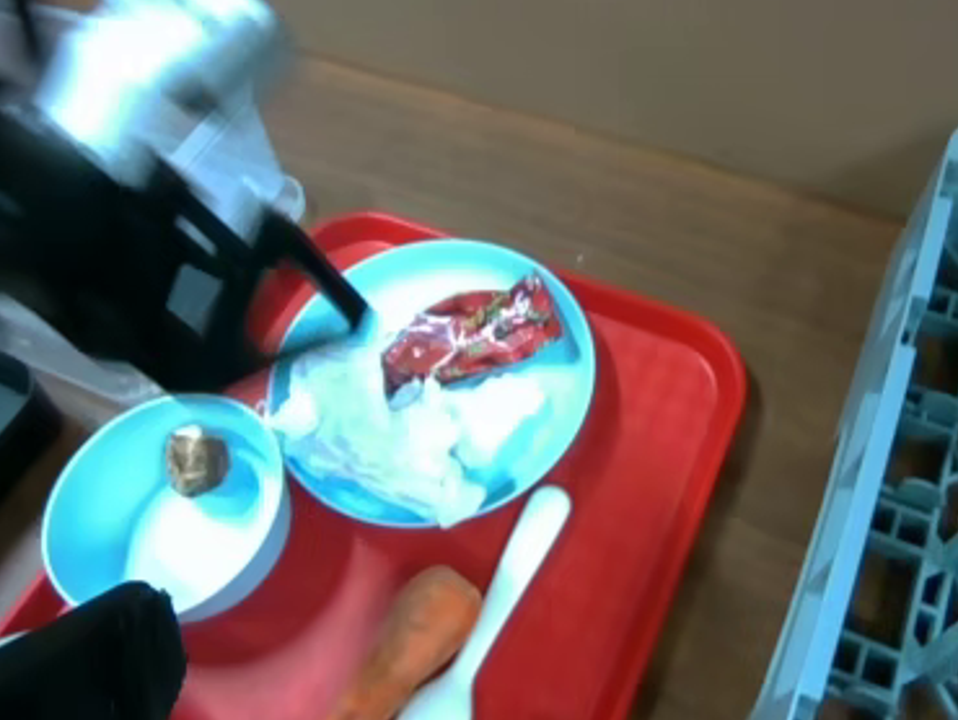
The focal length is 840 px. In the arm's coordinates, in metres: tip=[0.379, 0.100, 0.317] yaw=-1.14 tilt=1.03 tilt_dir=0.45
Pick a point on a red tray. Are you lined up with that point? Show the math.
Red tray: pixel (278, 648)
Going straight down, the gripper lands: below the picture
Gap right in the picture ≈ -0.154 m
Gap up in the picture ≈ 0.075 m
Picture right, in the arm's axes = (cos(yaw), sin(yaw)) = (cos(-1.14), sin(-1.14)) = (0.418, -0.909)
Picture up, in the arm's axes = (-sin(yaw), cos(yaw)) = (0.909, 0.418)
Move = gap right × picture right + gap up × picture up = -0.154 × (0.418, -0.909) + 0.075 × (0.909, 0.418) = (0.004, 0.171) m
Goal = tip + move = (0.379, 0.100) + (0.004, 0.171) = (0.383, 0.271) m
Distance to move = √(0.004² + 0.171²) = 0.171 m
Lined up (within 0.02 m)? 0.171 ≥ 0.02, so no
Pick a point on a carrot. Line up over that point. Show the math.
Carrot: pixel (423, 633)
Going straight down, the gripper lands: below the picture
Gap right in the picture ≈ -0.075 m
Gap up in the picture ≈ 0.073 m
Picture right, in the arm's axes = (cos(yaw), sin(yaw)) = (cos(-1.14), sin(-1.14)) = (0.418, -0.909)
Picture up, in the arm's axes = (-sin(yaw), cos(yaw)) = (0.909, 0.418)
Move = gap right × picture right + gap up × picture up = -0.075 × (0.418, -0.909) + 0.073 × (0.909, 0.418) = (0.035, 0.099) m
Goal = tip + move = (0.379, 0.100) + (0.035, 0.099) = (0.414, 0.199) m
Distance to move = √(0.035² + 0.099²) = 0.105 m
Lined up already (within 0.02 m)? 0.105 ≥ 0.02, so no
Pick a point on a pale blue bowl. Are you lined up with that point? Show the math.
Pale blue bowl: pixel (415, 273)
Going straight down, the gripper lands: below the picture
Gap right in the picture ≈ -0.106 m
Gap up in the picture ≈ 0.295 m
Picture right, in the arm's axes = (cos(yaw), sin(yaw)) = (cos(-1.14), sin(-1.14)) = (0.418, -0.909)
Picture up, in the arm's axes = (-sin(yaw), cos(yaw)) = (0.909, 0.418)
Move = gap right × picture right + gap up × picture up = -0.106 × (0.418, -0.909) + 0.295 × (0.909, 0.418) = (0.224, 0.220) m
Goal = tip + move = (0.379, 0.100) + (0.224, 0.220) = (0.603, 0.320) m
Distance to move = √(0.224² + 0.220²) = 0.314 m
Lined up (within 0.02 m)? 0.314 ≥ 0.02, so no
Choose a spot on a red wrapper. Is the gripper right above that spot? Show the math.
Red wrapper: pixel (480, 332)
Going straight down, the gripper lands: below the picture
Gap right in the picture ≈ -0.063 m
Gap up in the picture ≈ 0.250 m
Picture right, in the arm's axes = (cos(yaw), sin(yaw)) = (cos(-1.14), sin(-1.14)) = (0.418, -0.909)
Picture up, in the arm's axes = (-sin(yaw), cos(yaw)) = (0.909, 0.418)
Move = gap right × picture right + gap up × picture up = -0.063 × (0.418, -0.909) + 0.250 × (0.909, 0.418) = (0.201, 0.162) m
Goal = tip + move = (0.379, 0.100) + (0.201, 0.162) = (0.580, 0.262) m
Distance to move = √(0.201² + 0.162²) = 0.258 m
Lined up (within 0.02 m)? 0.258 ≥ 0.02, so no
